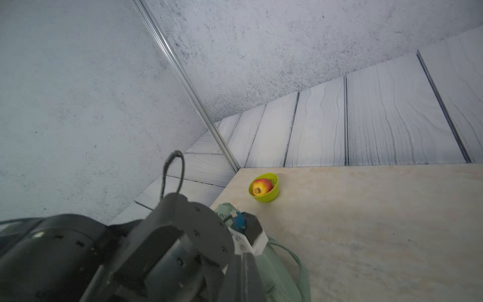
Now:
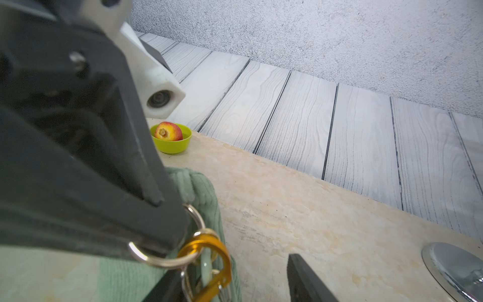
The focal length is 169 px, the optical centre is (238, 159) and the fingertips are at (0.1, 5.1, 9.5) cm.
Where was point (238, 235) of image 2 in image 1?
[352, 273]
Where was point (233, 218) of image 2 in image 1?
[342, 255]
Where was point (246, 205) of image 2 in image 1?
[352, 236]
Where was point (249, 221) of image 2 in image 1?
[360, 255]
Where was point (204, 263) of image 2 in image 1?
out of view
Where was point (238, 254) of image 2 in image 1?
[356, 295]
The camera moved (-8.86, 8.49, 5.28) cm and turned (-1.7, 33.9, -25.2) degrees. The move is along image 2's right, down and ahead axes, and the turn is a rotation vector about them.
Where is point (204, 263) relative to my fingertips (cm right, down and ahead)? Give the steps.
Match in image 1: out of view, so can't triangulate
Depth by eye ≈ 8.0 cm
Right of the camera ≈ -1.6 cm
Down from the camera ≈ 4.6 cm
Offset = (right, down, depth) - fingertips = (-1.6, 4.6, 8.0) - (0.1, 5.1, 9.5) = (-1.7, -0.5, -1.5) cm
Is that point where the fingertips would close? maybe
